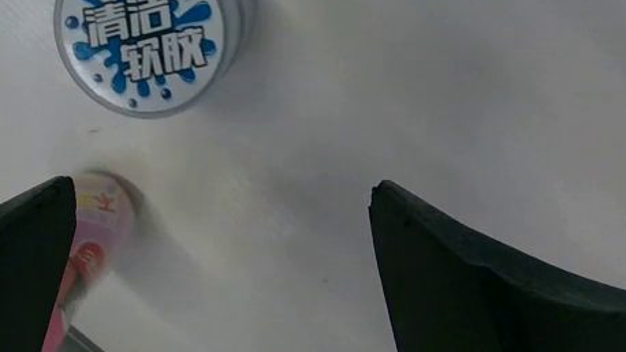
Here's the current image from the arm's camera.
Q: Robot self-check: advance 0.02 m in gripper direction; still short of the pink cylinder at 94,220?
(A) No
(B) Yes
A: (B)
